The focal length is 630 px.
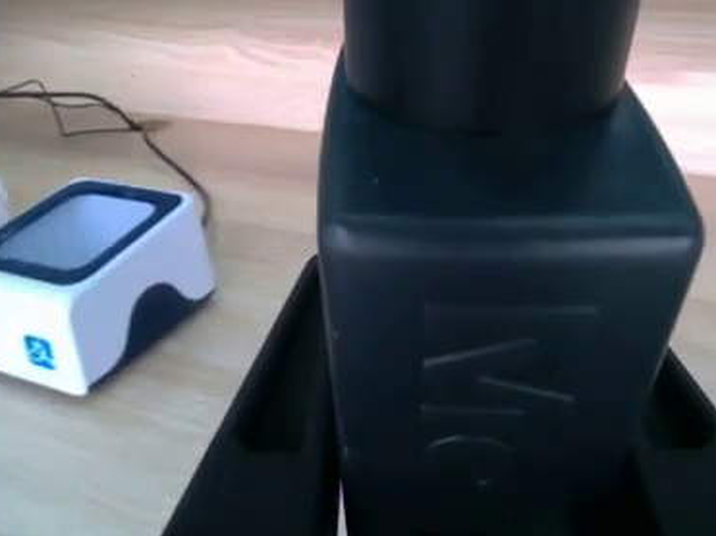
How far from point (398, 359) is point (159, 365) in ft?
1.007

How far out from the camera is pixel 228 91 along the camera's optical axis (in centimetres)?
72.2

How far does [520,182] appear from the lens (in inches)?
2.36

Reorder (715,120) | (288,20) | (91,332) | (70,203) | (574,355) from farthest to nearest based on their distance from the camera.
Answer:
1. (288,20)
2. (715,120)
3. (70,203)
4. (91,332)
5. (574,355)

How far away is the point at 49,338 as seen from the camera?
310 mm

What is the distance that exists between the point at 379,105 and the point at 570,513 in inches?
2.23

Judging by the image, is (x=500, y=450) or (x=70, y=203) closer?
(x=500, y=450)

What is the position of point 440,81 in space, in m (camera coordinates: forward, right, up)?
(0.062, 0.008, 0.018)

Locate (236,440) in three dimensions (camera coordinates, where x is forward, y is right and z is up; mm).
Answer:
(81, -15, -22)

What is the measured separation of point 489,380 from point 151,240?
0.994 ft

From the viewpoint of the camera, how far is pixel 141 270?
0.339 meters

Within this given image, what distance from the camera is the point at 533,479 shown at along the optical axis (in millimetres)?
76

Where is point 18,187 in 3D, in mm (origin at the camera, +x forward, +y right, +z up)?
(589, -303, 71)

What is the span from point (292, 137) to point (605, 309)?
2.118 ft

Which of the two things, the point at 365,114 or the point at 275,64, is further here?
the point at 275,64

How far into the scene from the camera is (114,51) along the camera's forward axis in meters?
0.761

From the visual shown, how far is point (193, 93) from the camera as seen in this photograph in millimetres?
743

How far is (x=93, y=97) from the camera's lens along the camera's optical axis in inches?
28.92

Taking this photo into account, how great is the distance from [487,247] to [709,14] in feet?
1.718

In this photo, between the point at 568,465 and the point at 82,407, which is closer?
the point at 568,465

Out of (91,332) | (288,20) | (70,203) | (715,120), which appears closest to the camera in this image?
(91,332)

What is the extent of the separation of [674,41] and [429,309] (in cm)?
52.6

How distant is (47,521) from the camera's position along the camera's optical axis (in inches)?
10.21
